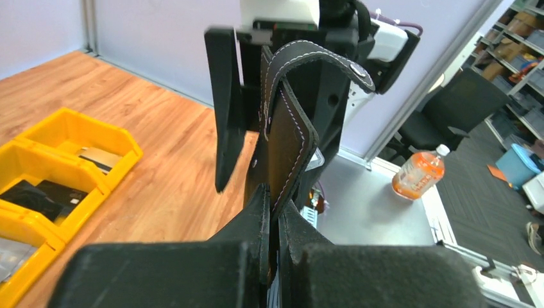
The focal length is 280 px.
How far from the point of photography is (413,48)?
0.49 m

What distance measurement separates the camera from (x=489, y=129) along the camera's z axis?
4.67 m

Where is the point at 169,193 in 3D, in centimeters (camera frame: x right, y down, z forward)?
(-24.0, 8.1, 61.3)

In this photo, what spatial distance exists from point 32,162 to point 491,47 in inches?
265.03

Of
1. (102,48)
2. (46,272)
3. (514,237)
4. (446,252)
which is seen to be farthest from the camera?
(514,237)

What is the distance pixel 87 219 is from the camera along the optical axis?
0.51 m

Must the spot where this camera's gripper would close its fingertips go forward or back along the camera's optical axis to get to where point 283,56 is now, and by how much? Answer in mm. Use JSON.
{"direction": "back", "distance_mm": 31}

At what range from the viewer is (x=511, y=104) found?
435.9 centimetres

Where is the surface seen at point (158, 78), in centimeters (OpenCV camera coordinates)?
(-41.6, -27.4, 96.6)

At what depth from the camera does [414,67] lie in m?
0.77

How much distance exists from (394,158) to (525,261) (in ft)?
4.57

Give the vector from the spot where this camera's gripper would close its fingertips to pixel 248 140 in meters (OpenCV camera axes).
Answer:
(-0.085, -0.067, 0.690)

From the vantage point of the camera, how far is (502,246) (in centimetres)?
242.1

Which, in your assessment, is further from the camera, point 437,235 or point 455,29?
point 437,235

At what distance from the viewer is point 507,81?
451.3cm

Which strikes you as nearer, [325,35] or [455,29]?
[325,35]

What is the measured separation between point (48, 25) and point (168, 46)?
0.31 meters

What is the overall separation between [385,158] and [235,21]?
7.223ft

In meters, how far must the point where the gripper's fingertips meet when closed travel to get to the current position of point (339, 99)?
0.09

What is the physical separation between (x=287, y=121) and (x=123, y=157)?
1.904ft

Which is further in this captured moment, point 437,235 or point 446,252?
point 437,235

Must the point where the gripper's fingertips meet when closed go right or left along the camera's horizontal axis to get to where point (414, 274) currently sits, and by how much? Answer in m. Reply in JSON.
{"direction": "right", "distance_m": 0.016}

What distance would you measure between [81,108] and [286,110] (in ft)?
2.56

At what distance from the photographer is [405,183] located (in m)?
0.88

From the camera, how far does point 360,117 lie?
0.90 m

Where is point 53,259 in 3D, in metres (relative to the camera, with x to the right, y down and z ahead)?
(-0.347, 0.160, 0.425)

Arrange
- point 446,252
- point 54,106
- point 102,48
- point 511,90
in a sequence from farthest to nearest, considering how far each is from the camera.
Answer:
point 511,90 > point 102,48 > point 54,106 > point 446,252
